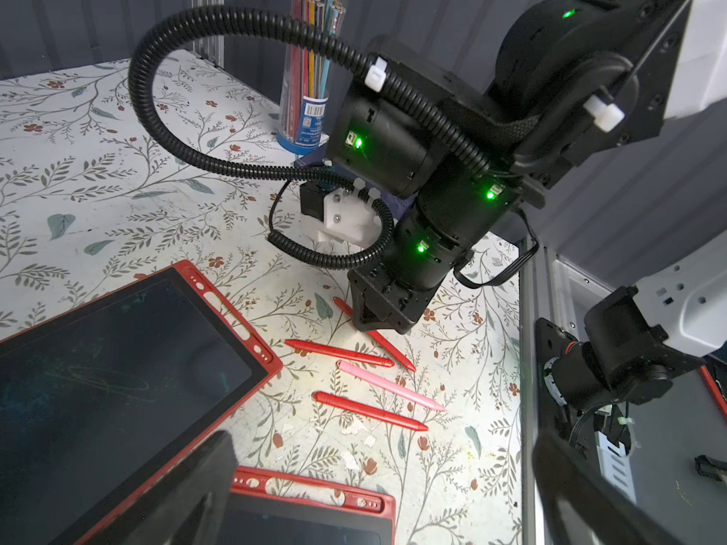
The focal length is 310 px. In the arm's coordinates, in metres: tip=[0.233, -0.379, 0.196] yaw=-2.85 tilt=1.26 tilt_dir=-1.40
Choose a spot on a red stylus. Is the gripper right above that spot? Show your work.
Red stylus: at (401, 357)
Spot straight below the gripper: (296, 523)
Gap right in the picture ≈ 0.086 m
Gap up in the picture ≈ 0.137 m
Picture right, in the arm's axes = (cos(yaw), sin(yaw)) = (cos(-2.85), sin(-2.85)) = (-0.958, -0.287)
Picture up, in the arm's axes = (-sin(yaw), cos(yaw)) = (0.287, -0.958)
Move = gap right * picture right + gap up * picture up = 0.086 * (-0.958, -0.287) + 0.137 * (0.287, -0.958) = (-0.043, -0.156) m
Goal = tip + move = (0.233, -0.379) + (-0.043, -0.156) = (0.190, -0.535) m
Length of the move = sqrt((-0.043)^2 + (-0.156)^2) = 0.162 m
Lined up (within 0.02 m)? 0.162 >= 0.02, so no
